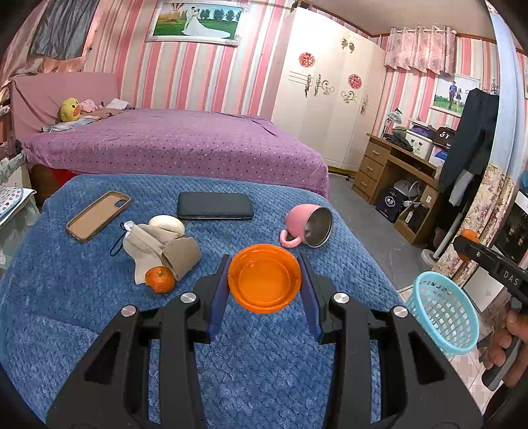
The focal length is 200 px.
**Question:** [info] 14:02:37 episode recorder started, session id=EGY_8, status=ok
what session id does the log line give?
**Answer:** the session id is EGY_8.

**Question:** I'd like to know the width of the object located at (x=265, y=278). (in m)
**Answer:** 0.039 metres

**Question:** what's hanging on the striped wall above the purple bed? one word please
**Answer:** picture

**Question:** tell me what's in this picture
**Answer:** a bedroom with striped pink walls, a purple-covered bed, and a blue-covered surface in front holding a pink mug, a tan tray and other items, with a dark gripper holding a round orange object.

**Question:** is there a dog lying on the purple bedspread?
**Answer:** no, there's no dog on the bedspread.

